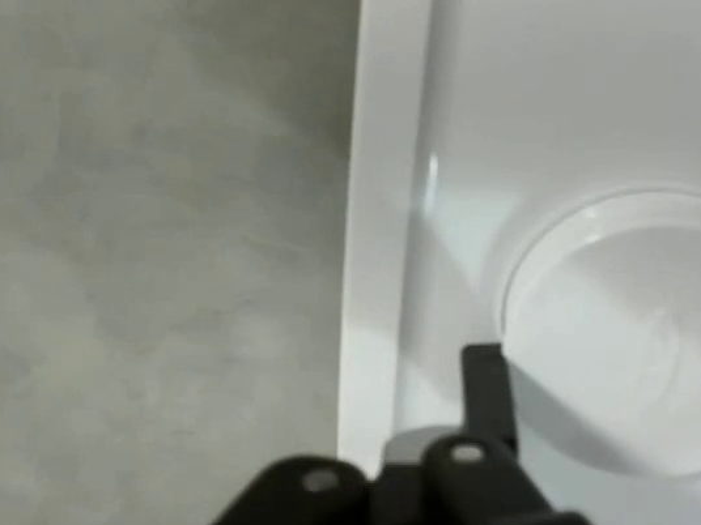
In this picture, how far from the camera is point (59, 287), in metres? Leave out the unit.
0.384
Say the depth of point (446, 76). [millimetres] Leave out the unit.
150
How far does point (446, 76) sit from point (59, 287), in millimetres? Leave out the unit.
268
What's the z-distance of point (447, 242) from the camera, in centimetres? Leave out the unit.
16.3
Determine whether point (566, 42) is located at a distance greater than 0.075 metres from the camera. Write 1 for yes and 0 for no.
1
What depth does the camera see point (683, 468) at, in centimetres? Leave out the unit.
15.8
